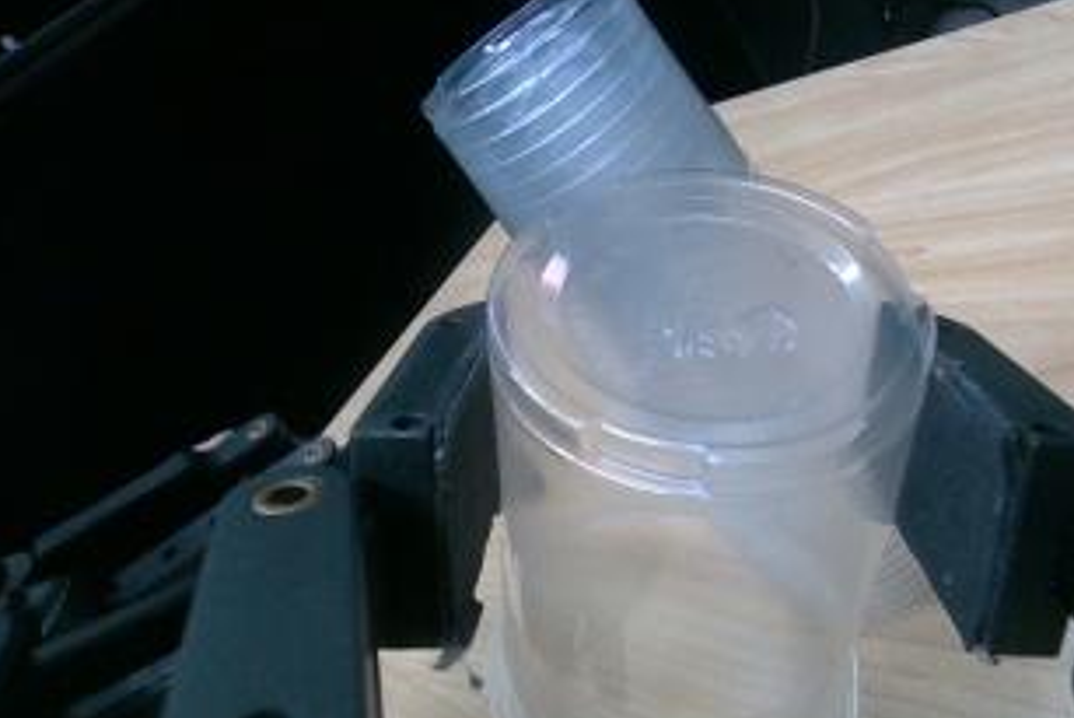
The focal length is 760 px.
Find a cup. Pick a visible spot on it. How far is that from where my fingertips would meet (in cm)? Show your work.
Where the fingertips would meet: at (674, 372), depth ~ 11.2 cm
Cup: at (711, 337), depth ~ 8.7 cm
Ahead = object depth - fingertip depth = 8.7 - 11.2 = -2.5 cm
Right of the fingertips ~ 0.2 cm
Down from the fingertips ~ -0.5 cm
Straight-line distance = sqrt(ahead**2 + right**2 + down**2) = sqrt((-2.5)**2 + 0.2**2 + (-0.5)**2) = 2.6 cm
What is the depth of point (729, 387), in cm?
8.1
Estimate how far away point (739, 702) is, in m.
0.091
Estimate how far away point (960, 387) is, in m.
0.082
